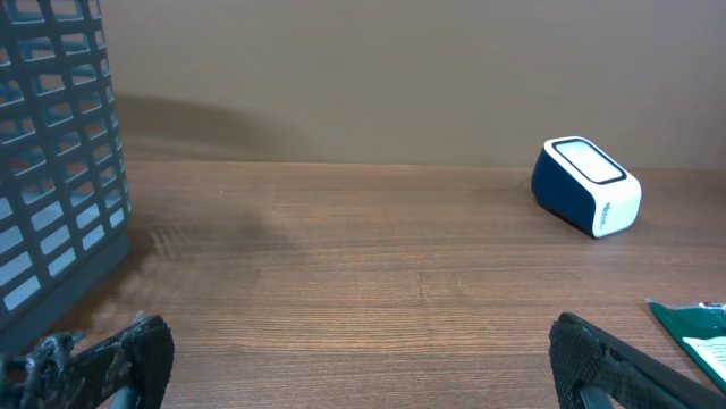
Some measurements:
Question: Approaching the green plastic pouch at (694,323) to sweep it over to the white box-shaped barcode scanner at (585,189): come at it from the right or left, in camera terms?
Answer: right

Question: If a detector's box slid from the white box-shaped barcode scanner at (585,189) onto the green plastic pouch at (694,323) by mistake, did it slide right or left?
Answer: right

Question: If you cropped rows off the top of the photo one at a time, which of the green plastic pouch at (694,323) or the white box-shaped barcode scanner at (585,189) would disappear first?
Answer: the white box-shaped barcode scanner

